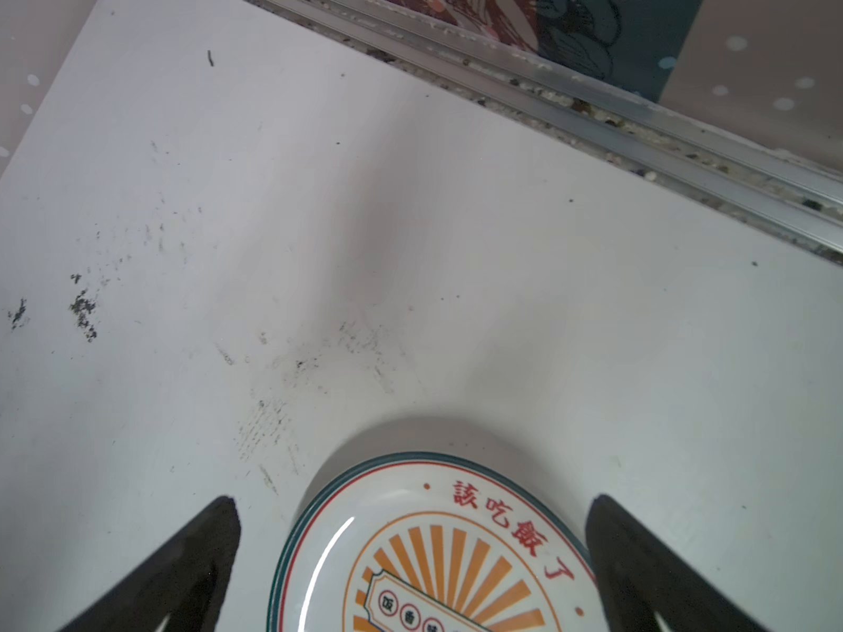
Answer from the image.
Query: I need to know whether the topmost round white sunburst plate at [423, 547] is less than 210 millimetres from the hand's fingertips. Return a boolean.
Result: true
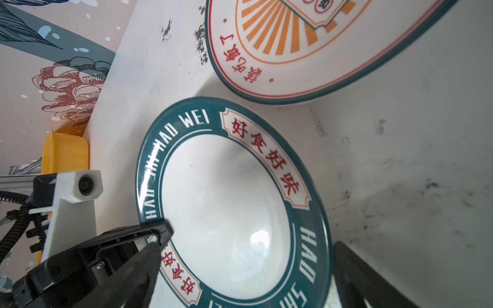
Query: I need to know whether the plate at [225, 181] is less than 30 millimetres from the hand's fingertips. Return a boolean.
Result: false
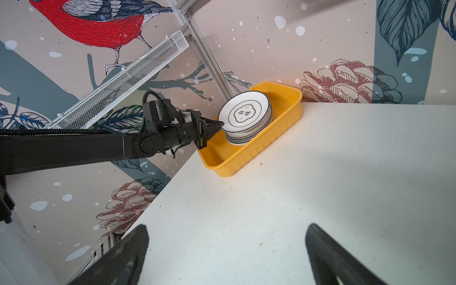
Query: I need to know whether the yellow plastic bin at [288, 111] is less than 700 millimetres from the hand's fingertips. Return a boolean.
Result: true
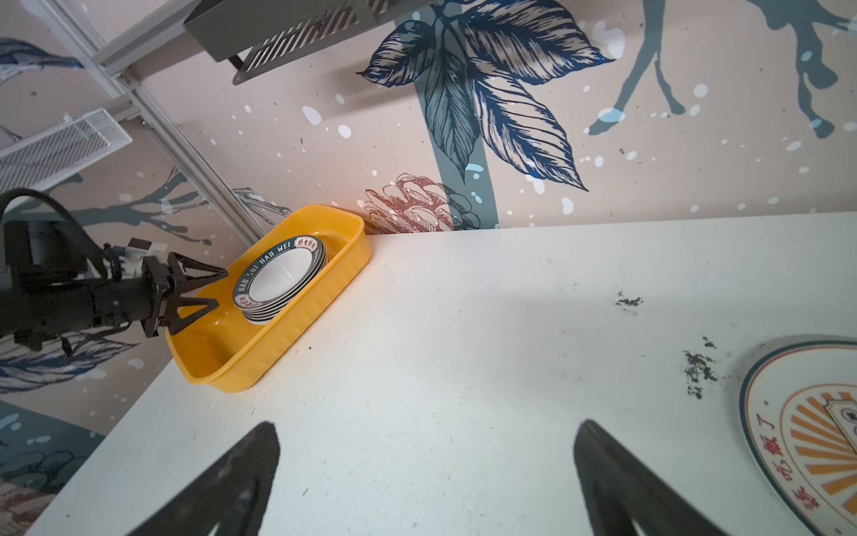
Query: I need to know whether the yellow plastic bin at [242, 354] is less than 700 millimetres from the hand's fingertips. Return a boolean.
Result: true
